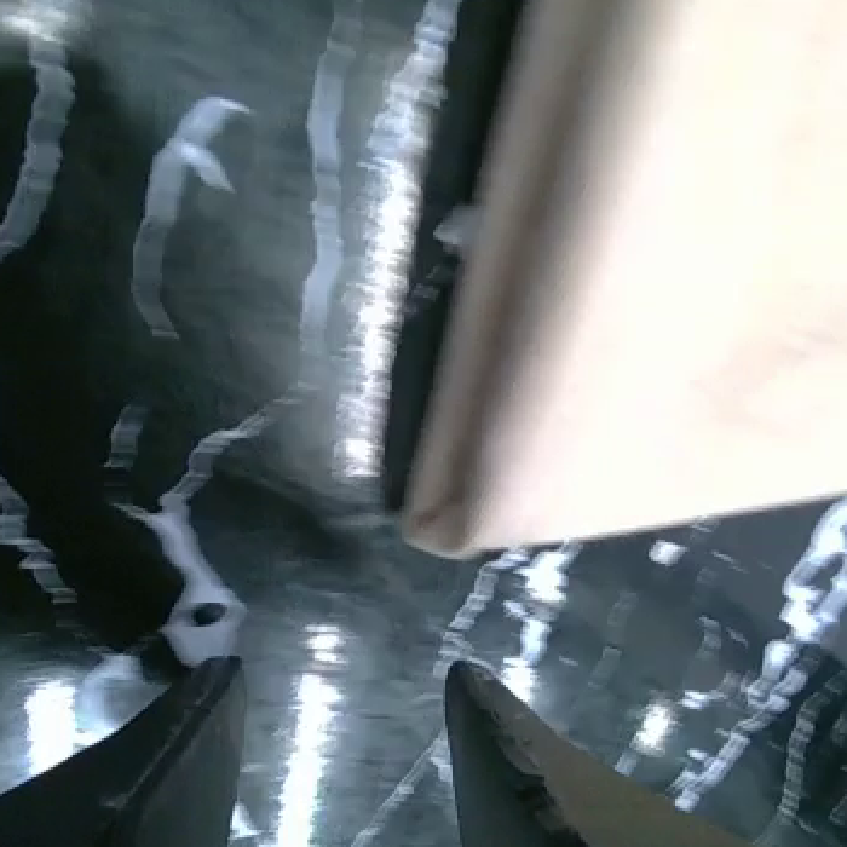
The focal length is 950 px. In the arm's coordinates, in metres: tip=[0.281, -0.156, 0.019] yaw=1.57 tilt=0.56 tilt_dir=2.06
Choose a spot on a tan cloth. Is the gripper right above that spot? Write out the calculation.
Tan cloth: pixel (794, 257)
Going straight down, the gripper lands at: (308, 648)
Offset right in the picture ≈ 0.075 m
Offset up in the picture ≈ 0.059 m
Picture right, in the arm's axes = (cos(yaw), sin(yaw)) = (cos(1.57), sin(1.57)) = (0.001, 1.000)
Picture up, in the arm's axes = (-sin(yaw), cos(yaw)) = (-1.000, 0.001)
Move = offset right · picture right + offset up · picture up = 0.075 · (0.001, 1.000) + 0.059 · (-1.000, 0.001) = (-0.059, 0.075) m
Target = tip + move = (0.281, -0.156) + (-0.059, 0.075) = (0.222, -0.081) m
Length of the move = √((-0.059)² + 0.075²) = 0.095 m
Lined up (within 0.02 m)? 0.095 ≥ 0.02, so no
